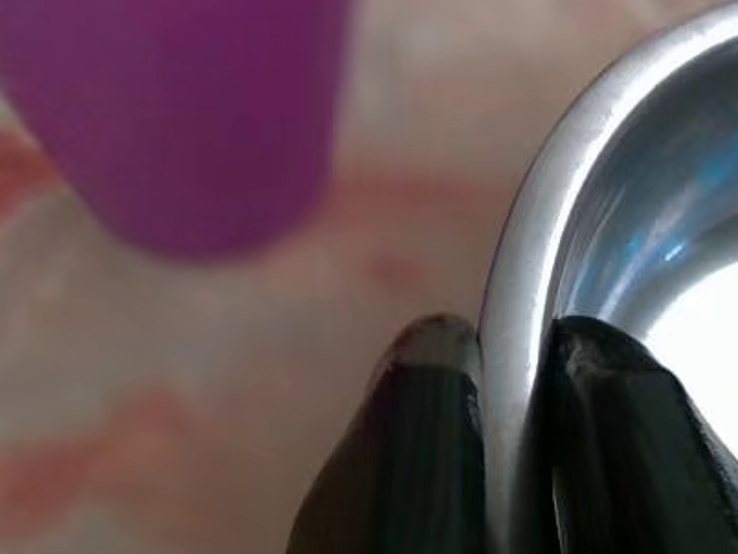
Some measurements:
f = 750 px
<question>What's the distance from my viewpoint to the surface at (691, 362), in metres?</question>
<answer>About 0.136 m</answer>
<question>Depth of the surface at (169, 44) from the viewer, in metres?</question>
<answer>About 0.109 m</answer>
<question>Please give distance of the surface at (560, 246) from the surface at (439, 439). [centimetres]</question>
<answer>About 3.6 cm</answer>
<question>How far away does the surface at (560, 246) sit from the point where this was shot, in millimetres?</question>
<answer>About 91 mm</answer>
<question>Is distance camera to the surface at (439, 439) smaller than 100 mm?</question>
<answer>Yes</answer>
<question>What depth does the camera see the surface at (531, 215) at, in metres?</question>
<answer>About 0.093 m</answer>
